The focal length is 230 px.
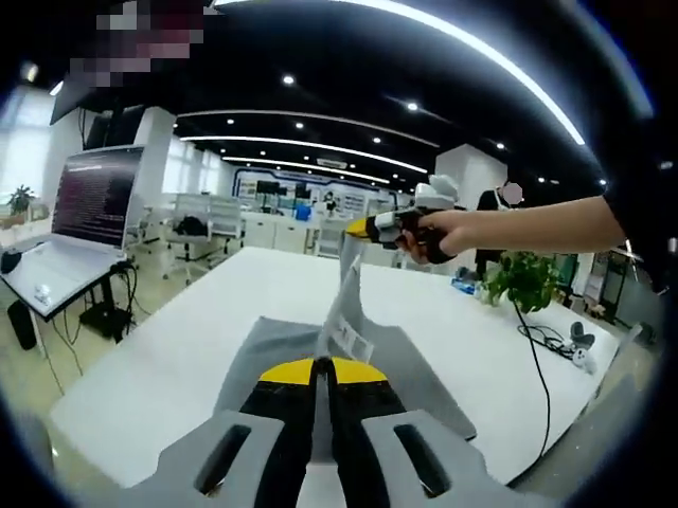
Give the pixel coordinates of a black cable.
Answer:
(534, 354)

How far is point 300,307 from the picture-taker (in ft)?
1.926

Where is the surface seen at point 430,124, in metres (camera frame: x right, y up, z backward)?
(1.683, 2.283, -3.089)

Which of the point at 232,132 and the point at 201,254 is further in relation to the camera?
the point at 232,132

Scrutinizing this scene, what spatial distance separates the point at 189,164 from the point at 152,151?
1933 millimetres

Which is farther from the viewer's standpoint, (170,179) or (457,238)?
(170,179)

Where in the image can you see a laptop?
[95,195]

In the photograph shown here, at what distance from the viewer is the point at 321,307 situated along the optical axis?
617mm

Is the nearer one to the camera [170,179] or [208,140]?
[170,179]

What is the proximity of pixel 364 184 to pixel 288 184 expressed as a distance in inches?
72.79

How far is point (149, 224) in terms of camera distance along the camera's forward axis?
8.393 feet

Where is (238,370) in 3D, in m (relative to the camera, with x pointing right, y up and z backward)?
(-0.150, -0.183, -0.307)

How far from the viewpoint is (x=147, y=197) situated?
2.925 m

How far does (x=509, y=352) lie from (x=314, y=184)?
5.234m

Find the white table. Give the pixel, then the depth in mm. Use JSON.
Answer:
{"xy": [201, 319], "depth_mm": 419}

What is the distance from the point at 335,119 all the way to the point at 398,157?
6.786 feet

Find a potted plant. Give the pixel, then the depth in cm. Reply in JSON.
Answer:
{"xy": [524, 280], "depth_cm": 65.3}

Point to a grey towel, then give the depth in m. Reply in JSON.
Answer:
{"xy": [265, 349], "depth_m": 0.381}

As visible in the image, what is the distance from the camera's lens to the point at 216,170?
5.142 metres

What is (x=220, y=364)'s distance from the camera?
30.9cm

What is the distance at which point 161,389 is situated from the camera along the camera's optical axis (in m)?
0.208

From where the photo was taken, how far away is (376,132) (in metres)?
4.185
